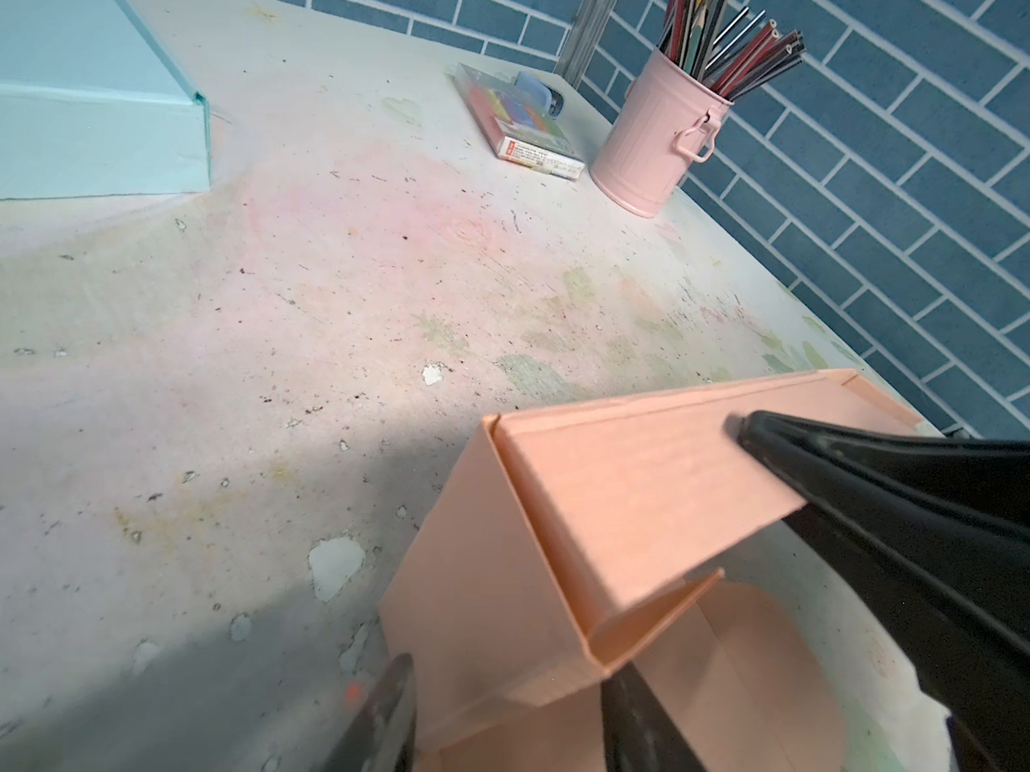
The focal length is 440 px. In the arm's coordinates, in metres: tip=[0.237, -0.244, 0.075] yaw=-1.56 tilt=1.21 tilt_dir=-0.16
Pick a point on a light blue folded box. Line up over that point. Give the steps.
Light blue folded box: at (31, 124)
Going straight down, the gripper lands at: (501, 671)
Offset right in the picture ≈ -0.185 m
Offset up in the picture ≈ 0.174 m
Picture right, in the arm's axes = (cos(yaw), sin(yaw)) = (cos(-1.56), sin(-1.56)) = (0.011, -1.000)
Picture up, in the arm's axes = (-sin(yaw), cos(yaw)) = (1.000, 0.011)
Move = offset right × picture right + offset up × picture up = -0.185 × (0.011, -1.000) + 0.174 × (1.000, 0.011) = (0.172, 0.187) m
Target = tip + move = (0.237, -0.244) + (0.172, 0.187) = (0.409, -0.057) m
Distance to move = √(0.172² + 0.187²) = 0.254 m
Lined up to begin with (within 0.02 m)? 0.254 ≥ 0.02, so no
